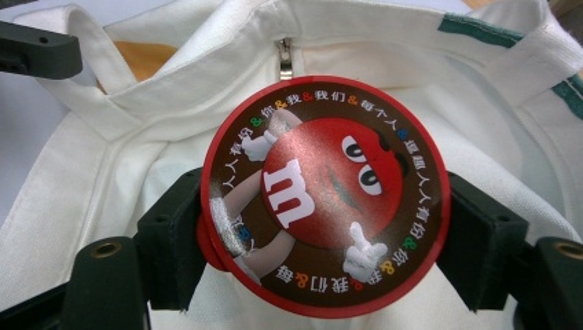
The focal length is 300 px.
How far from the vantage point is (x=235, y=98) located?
0.582 feet

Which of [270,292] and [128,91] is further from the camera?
[128,91]

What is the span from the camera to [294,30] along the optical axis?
0.15 metres

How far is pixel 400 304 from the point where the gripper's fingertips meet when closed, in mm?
86

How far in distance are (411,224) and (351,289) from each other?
0.073ft

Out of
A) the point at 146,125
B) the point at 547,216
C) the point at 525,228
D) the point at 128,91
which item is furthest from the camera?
the point at 146,125

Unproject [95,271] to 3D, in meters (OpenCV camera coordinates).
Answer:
(-0.038, 0.020, 0.057)

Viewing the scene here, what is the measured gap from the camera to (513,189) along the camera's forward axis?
0.13m

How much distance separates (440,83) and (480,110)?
2.9 centimetres

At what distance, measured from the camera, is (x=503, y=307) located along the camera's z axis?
7.1cm

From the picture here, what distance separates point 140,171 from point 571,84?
21.8 centimetres

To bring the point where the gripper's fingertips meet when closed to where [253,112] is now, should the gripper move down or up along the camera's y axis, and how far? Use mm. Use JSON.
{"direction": "up", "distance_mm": 23}

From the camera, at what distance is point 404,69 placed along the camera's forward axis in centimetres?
17.8

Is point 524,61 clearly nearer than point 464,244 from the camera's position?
No

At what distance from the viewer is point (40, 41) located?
0.13 meters

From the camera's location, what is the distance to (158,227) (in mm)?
65

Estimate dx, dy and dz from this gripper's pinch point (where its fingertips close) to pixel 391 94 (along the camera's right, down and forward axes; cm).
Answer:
(5.5, -5.3, 7.6)

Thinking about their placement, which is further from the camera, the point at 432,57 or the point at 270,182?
the point at 432,57

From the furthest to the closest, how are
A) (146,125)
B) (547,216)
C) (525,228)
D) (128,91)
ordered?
(146,125), (128,91), (547,216), (525,228)

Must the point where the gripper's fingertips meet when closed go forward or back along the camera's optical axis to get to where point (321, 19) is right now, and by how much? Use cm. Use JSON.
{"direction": "forward", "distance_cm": 3.4}

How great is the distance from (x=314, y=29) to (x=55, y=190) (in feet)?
0.50

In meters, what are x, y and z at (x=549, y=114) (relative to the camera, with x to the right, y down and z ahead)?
(0.114, -0.022, 0.130)

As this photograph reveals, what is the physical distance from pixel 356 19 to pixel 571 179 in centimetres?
11.9

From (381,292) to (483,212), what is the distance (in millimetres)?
30

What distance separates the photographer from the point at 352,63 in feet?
0.57

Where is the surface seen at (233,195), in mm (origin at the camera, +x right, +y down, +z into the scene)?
(-15, 8, 76)

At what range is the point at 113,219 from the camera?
0.524 ft
